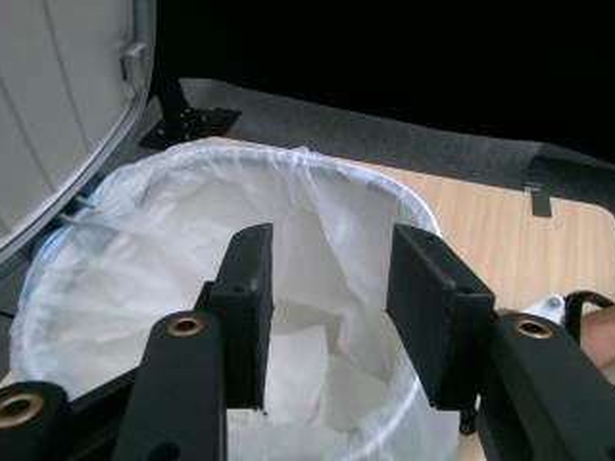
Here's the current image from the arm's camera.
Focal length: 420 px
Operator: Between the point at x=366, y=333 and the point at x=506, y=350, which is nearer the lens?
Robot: the point at x=506, y=350
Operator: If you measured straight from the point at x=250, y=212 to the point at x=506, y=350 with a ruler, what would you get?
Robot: 25.9 cm
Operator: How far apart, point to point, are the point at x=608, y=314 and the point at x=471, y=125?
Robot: 105.5 cm
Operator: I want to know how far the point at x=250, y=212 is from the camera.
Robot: 31.3 cm
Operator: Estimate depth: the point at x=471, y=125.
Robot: 130.6 cm
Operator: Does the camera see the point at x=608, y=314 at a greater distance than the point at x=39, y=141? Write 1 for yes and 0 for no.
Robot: 1
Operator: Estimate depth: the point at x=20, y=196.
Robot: 20.6 cm
